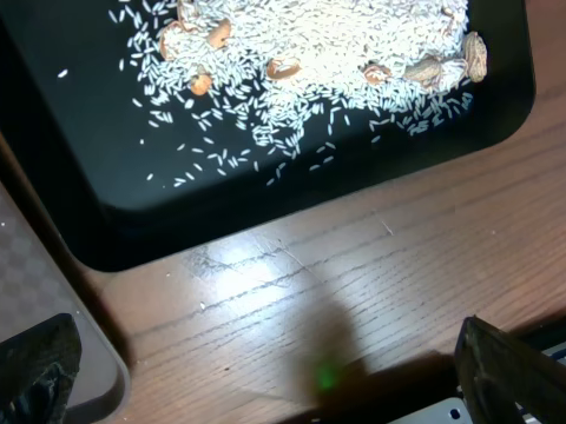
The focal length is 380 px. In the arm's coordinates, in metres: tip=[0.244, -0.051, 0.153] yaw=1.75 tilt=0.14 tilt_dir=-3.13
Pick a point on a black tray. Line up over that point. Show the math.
Black tray: at (71, 123)
Spot straight below the gripper: (258, 191)
Gap right in the picture ≈ -0.117 m
Gap up in the picture ≈ 0.044 m
Picture right, in the arm's axes = (cos(yaw), sin(yaw)) = (cos(1.75), sin(1.75)) = (-0.178, 0.984)
Picture up, in the arm's axes = (-sin(yaw), cos(yaw)) = (-0.984, -0.178)
Move = gap right × picture right + gap up × picture up = -0.117 × (-0.178, 0.984) + 0.044 × (-0.984, -0.178) = (-0.022, -0.123) m
New position = tip + move = (0.244, -0.051) + (-0.022, -0.123) = (0.222, -0.174) m
Distance to move = √((-0.022)² + (-0.123)²) = 0.125 m
Lined up to begin with (within 0.02 m)? 0.125 ≥ 0.02, so no
